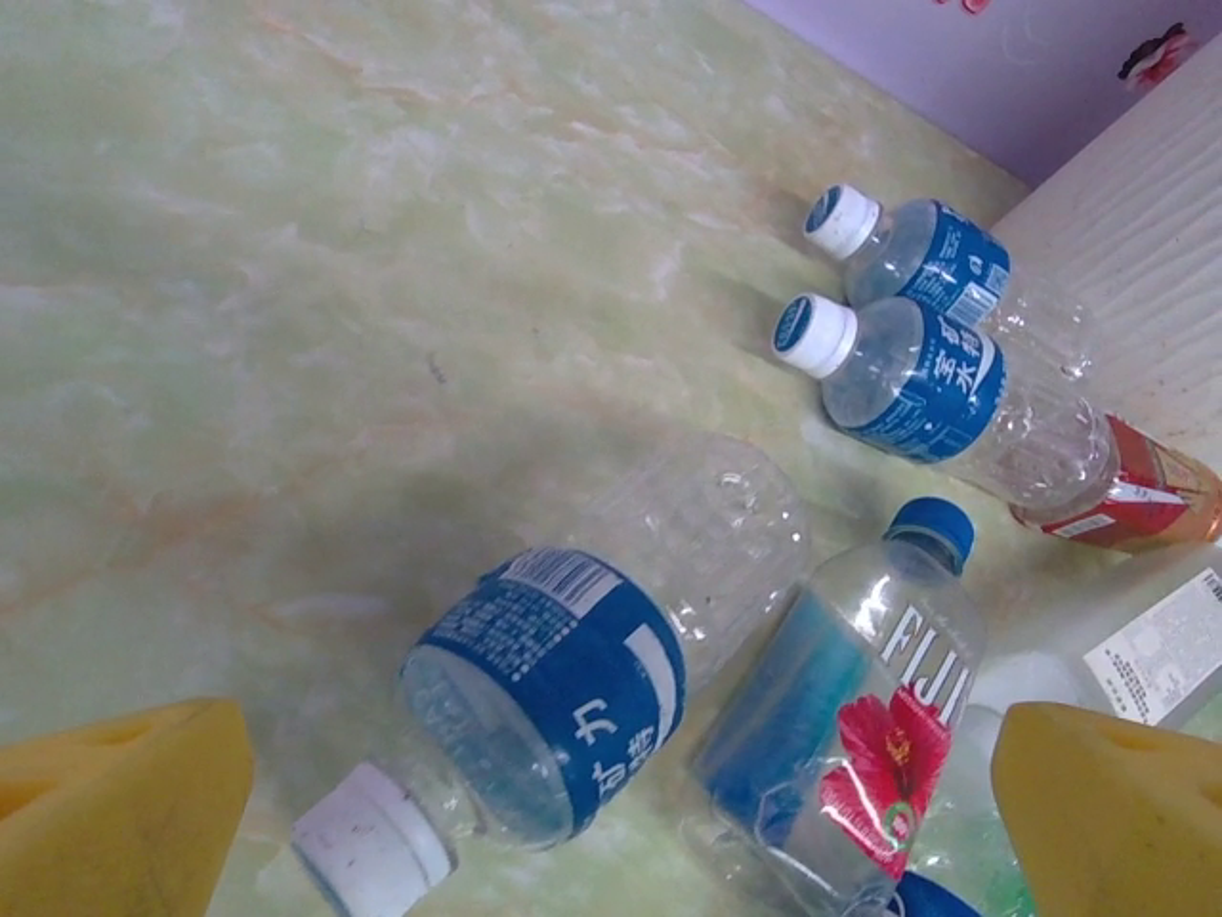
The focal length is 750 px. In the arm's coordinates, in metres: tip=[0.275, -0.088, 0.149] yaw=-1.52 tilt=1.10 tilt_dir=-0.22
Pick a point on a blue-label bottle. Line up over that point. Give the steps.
Blue-label bottle: pixel (556, 686)
Going straight down, the gripper lands at: (427, 771)
Gap right in the picture ≈ 0.022 m
Gap up in the picture ≈ 0.017 m
Picture right, in the arm's axes = (cos(yaw), sin(yaw)) = (cos(-1.52), sin(-1.52)) = (0.051, -0.999)
Picture up, in the arm's axes = (-sin(yaw), cos(yaw)) = (0.999, 0.051)
Move = gap right × picture right + gap up × picture up = 0.022 × (0.051, -0.999) + 0.017 × (0.999, 0.051) = (0.018, -0.021) m
New position = tip + move = (0.275, -0.088) + (0.018, -0.021) = (0.293, -0.109) m
Distance to move = √(0.018² + (-0.021)²) = 0.028 m
Lined up before moving (within 0.02 m)? 0.028 ≥ 0.02, so no
